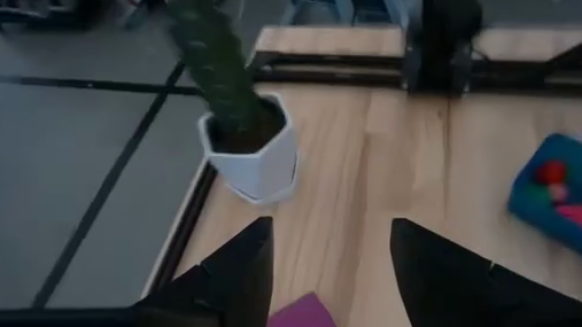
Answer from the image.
point column 315, row 114 depth from viewpoint: 0.7 meters
Euclidean point column 13, row 216–point column 199, row 108: 1.0 meters
measured depth of point column 87, row 24: 2.8 meters
camera depth of point column 169, row 246: 0.6 meters
depth at point column 37, row 247: 1.7 meters
depth at point column 199, row 108: 2.1 meters
point column 315, row 114 distance from point column 87, row 24: 2.8 meters
